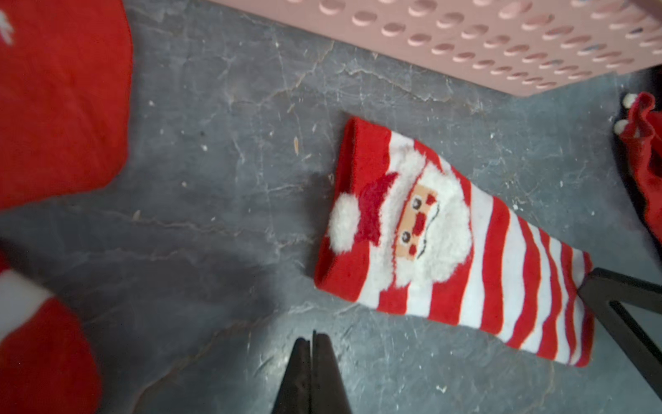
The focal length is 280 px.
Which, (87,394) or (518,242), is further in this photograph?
(518,242)

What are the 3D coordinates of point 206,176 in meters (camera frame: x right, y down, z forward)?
(-0.047, -0.011, 0.101)

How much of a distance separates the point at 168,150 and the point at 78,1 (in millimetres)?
47

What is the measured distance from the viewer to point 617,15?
11.1 cm

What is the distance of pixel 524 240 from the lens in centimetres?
19.1

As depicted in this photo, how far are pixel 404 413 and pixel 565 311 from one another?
143mm

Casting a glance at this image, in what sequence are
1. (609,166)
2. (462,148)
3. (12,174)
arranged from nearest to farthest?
1. (12,174)
2. (462,148)
3. (609,166)

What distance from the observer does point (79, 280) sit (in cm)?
8.2

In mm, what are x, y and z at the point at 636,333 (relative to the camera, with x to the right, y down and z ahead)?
(194, 75, 199)

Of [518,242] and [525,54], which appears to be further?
[518,242]

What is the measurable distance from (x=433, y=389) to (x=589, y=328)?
157 millimetres

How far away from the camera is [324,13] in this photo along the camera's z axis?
0.353 feet

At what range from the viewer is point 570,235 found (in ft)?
0.768

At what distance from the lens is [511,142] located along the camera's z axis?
0.199 metres

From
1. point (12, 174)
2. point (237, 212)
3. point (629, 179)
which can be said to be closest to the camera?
point (12, 174)

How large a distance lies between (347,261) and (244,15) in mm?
105

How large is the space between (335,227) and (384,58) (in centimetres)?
8.7

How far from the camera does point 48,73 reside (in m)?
0.072

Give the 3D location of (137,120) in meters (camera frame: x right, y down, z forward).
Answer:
(-0.067, -0.028, 0.090)

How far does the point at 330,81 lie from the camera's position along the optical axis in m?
0.129

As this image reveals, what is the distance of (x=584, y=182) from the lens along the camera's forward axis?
0.818 feet

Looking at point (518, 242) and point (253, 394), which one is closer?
point (253, 394)
